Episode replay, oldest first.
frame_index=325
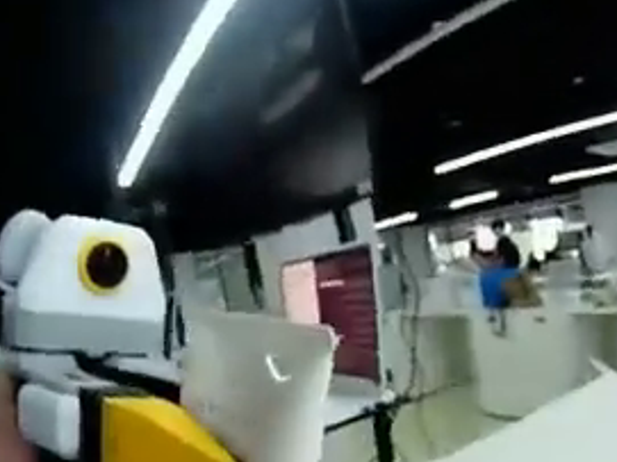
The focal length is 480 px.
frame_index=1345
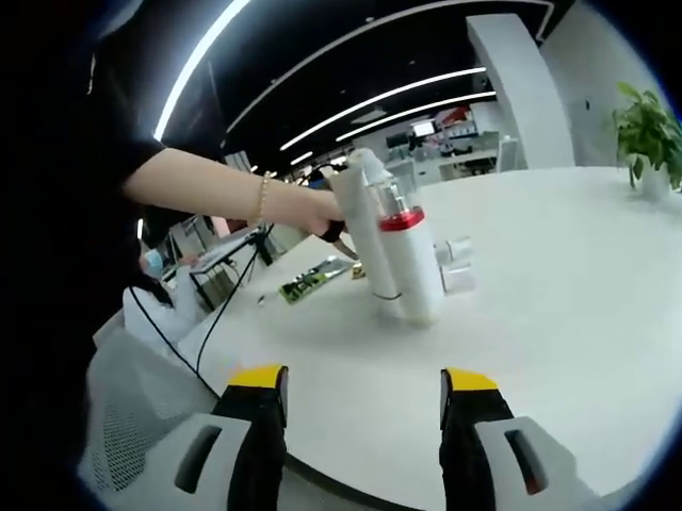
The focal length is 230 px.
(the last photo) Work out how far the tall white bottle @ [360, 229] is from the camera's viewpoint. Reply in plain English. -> Maybe 24.0 centimeters.
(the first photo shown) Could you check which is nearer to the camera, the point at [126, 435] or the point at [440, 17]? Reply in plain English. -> The closer one is the point at [126, 435].
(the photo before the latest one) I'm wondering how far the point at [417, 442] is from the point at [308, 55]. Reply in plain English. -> 278.1 centimeters or so.
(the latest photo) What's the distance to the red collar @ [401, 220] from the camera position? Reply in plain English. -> 20.2 centimeters from the camera.
